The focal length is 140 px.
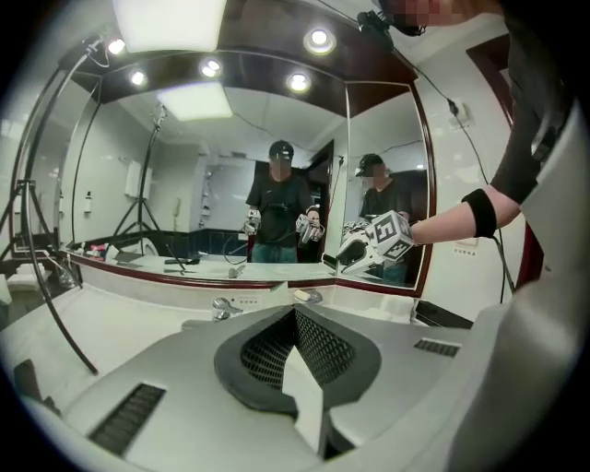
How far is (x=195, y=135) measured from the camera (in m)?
1.366

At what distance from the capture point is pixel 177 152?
141.7cm

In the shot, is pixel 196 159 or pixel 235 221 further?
pixel 235 221

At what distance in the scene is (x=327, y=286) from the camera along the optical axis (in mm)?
557

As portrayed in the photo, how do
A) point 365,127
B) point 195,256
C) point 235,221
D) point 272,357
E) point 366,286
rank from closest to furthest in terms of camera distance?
point 272,357
point 366,286
point 365,127
point 195,256
point 235,221

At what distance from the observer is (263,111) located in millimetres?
1035

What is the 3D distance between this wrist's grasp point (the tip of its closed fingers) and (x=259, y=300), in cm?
43.7

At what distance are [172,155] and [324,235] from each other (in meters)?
2.210

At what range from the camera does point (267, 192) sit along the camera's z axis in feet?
3.179

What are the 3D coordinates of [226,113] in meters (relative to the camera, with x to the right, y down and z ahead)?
(-0.405, -0.740, 0.654)

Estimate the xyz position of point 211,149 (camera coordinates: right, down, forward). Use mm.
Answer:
(-1207, -1259, 1739)

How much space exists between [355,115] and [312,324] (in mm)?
1266

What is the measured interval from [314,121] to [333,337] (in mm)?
1577

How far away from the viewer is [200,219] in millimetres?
2018

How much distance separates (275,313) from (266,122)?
1661 mm

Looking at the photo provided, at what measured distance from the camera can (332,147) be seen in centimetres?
116.0

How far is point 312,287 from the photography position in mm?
535

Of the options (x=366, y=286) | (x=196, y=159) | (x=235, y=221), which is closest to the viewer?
(x=366, y=286)

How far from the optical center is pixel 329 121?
1094 millimetres

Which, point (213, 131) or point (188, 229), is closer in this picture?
point (213, 131)

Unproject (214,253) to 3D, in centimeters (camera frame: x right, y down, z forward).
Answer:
(-142.6, 38.7, 235.5)

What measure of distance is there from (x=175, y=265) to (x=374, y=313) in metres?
1.131

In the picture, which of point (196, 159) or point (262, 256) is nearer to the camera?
point (262, 256)

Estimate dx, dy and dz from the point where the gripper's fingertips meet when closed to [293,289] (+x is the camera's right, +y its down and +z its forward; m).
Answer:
(-0.001, 0.161, 0.399)

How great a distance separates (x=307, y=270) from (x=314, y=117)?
4.505ft

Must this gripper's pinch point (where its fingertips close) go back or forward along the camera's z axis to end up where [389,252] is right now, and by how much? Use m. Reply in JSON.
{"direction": "forward", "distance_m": 0.147}

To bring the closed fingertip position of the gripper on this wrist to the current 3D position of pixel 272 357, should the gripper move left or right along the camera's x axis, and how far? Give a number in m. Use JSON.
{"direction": "left", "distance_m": 0.021}
